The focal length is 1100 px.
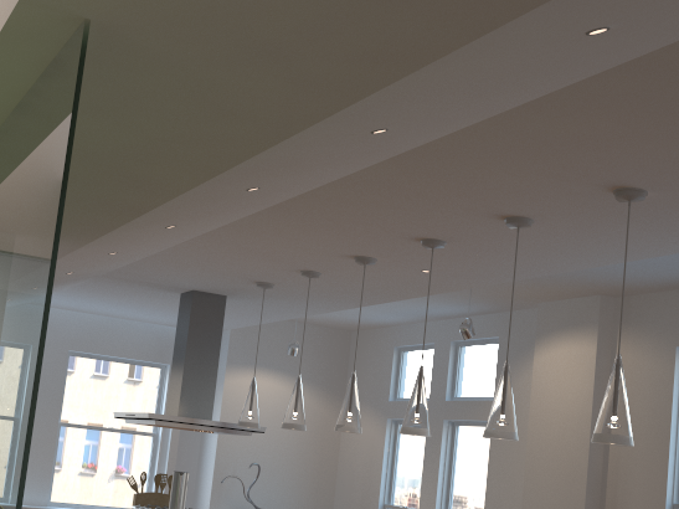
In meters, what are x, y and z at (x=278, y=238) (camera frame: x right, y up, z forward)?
(-0.33, 0.08, 5.99)

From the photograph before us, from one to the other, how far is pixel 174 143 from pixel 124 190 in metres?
0.76

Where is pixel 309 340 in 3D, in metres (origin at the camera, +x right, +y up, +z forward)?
(-0.30, -0.86, 10.92)

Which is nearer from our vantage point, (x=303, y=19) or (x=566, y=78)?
(x=303, y=19)

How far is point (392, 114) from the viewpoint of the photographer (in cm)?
319

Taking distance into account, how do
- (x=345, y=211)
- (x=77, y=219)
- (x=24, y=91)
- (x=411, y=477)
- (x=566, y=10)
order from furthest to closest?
(x=411, y=477), (x=345, y=211), (x=77, y=219), (x=24, y=91), (x=566, y=10)

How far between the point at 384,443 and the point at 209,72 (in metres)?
7.76

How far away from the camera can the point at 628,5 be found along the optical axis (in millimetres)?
2355

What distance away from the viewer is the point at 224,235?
6.04 metres

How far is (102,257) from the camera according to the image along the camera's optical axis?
6.31 m

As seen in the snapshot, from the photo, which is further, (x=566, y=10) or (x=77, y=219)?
(x=77, y=219)

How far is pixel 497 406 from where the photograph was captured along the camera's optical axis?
15.8ft

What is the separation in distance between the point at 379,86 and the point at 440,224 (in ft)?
8.42

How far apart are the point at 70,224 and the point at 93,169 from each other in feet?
3.52

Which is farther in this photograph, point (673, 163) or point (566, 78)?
point (673, 163)

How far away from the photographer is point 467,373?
9290 mm

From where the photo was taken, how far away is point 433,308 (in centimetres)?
904

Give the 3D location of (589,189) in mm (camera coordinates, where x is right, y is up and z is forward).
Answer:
(983, 255, 4392)

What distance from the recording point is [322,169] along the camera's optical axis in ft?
13.7

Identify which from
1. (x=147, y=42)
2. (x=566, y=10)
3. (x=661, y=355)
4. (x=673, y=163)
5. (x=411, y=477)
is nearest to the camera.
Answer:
(x=566, y=10)

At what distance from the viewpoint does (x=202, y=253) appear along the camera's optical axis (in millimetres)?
6672

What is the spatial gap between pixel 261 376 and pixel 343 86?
8.07 meters

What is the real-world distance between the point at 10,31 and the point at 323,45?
2.46 feet
